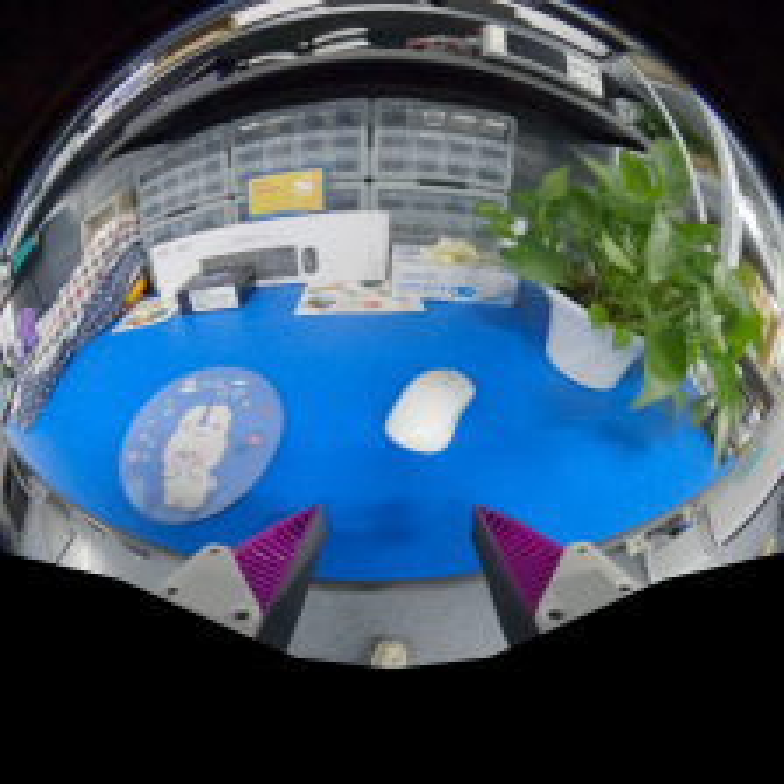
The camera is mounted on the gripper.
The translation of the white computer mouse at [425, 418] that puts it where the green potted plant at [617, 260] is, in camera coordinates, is 166 mm to the right, 137 mm up and 82 mm back.
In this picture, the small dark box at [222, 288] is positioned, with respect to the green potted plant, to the left.
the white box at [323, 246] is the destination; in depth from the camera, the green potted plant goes farther
